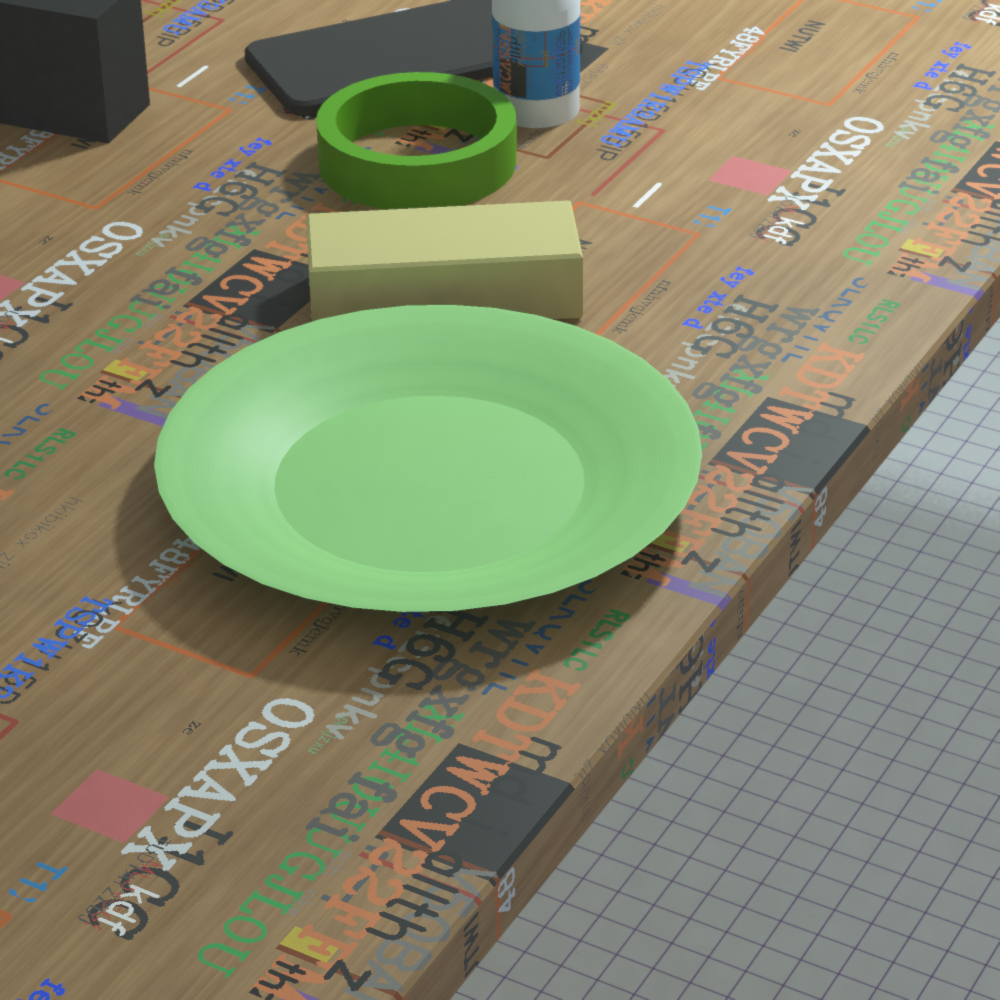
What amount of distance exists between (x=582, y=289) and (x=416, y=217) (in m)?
0.081

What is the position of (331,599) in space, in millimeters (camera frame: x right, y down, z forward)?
(-62, 36, 1061)

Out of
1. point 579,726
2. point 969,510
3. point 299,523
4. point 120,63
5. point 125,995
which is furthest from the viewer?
point 969,510

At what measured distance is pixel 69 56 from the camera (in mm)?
1375

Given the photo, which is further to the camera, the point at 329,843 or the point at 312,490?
the point at 312,490

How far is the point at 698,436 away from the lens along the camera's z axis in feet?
3.761

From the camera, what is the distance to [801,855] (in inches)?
85.49

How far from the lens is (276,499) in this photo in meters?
1.142

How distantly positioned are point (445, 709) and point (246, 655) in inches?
3.17

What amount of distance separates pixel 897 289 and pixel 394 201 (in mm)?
236

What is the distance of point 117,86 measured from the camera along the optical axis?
1.391 metres

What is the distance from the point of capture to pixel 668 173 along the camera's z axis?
1.365m

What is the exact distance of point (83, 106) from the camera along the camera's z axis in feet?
4.554

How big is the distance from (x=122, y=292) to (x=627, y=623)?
32.4 cm

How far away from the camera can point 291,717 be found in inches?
40.84

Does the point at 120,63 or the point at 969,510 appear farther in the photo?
the point at 969,510

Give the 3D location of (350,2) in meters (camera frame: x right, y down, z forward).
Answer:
(-0.078, -0.261, 1.520)

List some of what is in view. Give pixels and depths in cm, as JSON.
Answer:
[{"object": "block", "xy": [447, 259], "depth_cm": 123.6}, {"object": "plate", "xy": [428, 458], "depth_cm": 116.4}]
